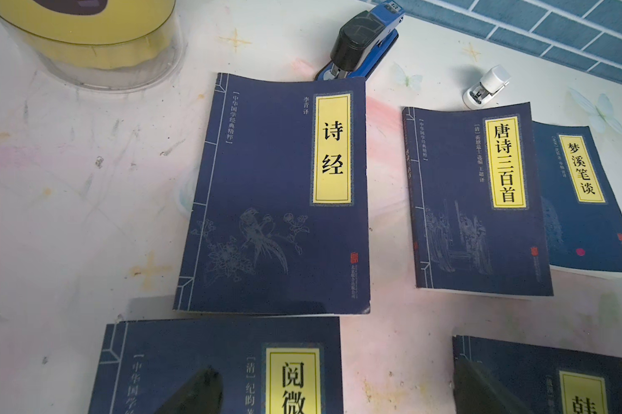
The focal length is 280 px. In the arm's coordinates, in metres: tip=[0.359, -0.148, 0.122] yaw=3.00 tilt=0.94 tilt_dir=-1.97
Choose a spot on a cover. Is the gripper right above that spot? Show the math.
Cover: at (275, 255)
Where the gripper would land: (300, 359)
Error right in the picture: about -0.014 m
Error up in the picture: about 0.061 m
Picture right, in the arm's axes = (cos(yaw), sin(yaw)) = (cos(3.00), sin(3.00)) = (-0.990, 0.141)
Picture up, in the arm's axes = (-sin(yaw), cos(yaw)) = (-0.141, -0.990)
Move = error right * picture right + error up * picture up = -0.014 * (-0.990, 0.141) + 0.061 * (-0.141, -0.990) = (0.005, -0.062) m
Target = tip + move = (0.359, -0.148) + (0.005, -0.062) = (0.364, -0.210) m
Length of the move = sqrt(0.005^2 + (-0.062)^2) = 0.062 m
Lined up (within 0.02 m)? 0.062 >= 0.02, so no
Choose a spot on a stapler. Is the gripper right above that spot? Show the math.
Stapler: at (366, 35)
Where the gripper would land: (300, 359)
Error right in the picture: about 0.041 m
Error up in the picture: about 0.233 m
Picture right, in the arm's axes = (cos(yaw), sin(yaw)) = (cos(3.00), sin(3.00)) = (-0.990, 0.141)
Picture up, in the arm's axes = (-sin(yaw), cos(yaw)) = (-0.141, -0.990)
Move = error right * picture right + error up * picture up = 0.041 * (-0.990, 0.141) + 0.233 * (-0.141, -0.990) = (-0.073, -0.225) m
Target = tip + move = (0.359, -0.148) + (-0.073, -0.225) = (0.286, -0.373) m
Length of the move = sqrt((-0.073)^2 + (-0.225)^2) = 0.237 m
Lined up (within 0.02 m)? 0.237 >= 0.02, so no
